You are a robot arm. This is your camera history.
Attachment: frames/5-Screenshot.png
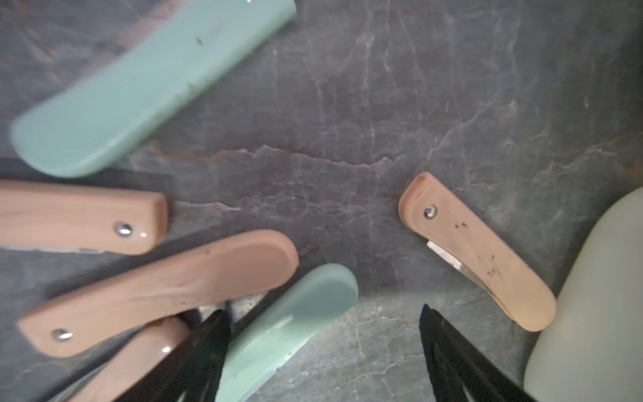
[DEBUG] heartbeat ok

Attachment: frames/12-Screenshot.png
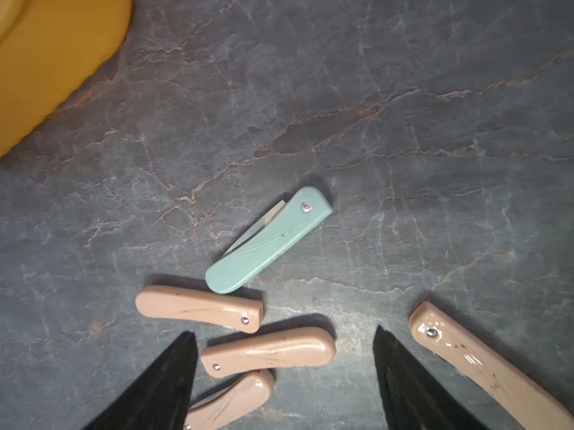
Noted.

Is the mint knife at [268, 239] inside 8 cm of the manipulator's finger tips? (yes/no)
yes
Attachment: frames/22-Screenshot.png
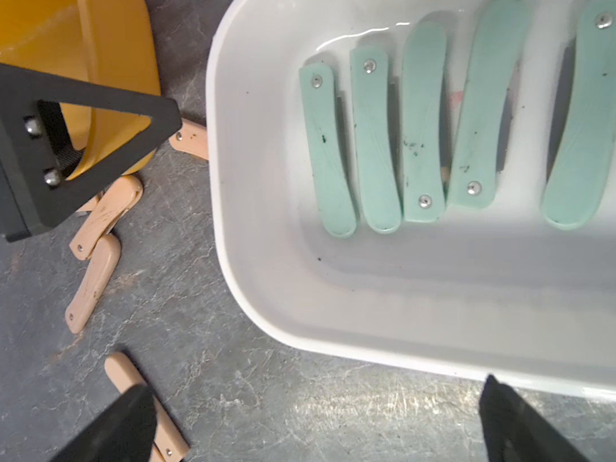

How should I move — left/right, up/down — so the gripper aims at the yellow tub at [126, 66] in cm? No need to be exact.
left 12 / up 5
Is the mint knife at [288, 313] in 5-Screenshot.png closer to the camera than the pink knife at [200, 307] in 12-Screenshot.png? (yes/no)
yes
